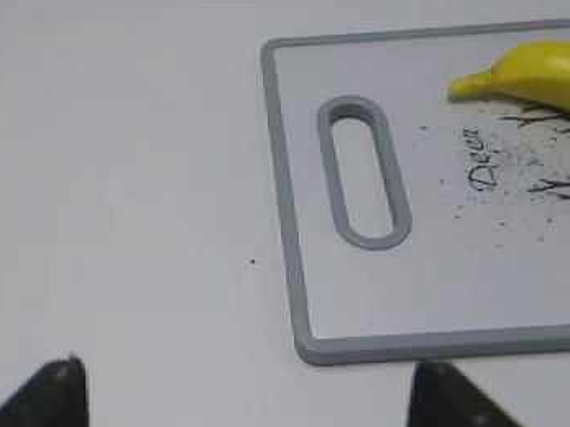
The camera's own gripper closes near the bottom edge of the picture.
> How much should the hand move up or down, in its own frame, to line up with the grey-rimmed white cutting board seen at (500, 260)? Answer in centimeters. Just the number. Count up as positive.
-9.0
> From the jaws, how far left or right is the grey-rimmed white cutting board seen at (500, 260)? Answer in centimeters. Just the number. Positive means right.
+12.6
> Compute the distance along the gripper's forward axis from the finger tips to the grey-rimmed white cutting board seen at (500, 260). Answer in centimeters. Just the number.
26.0
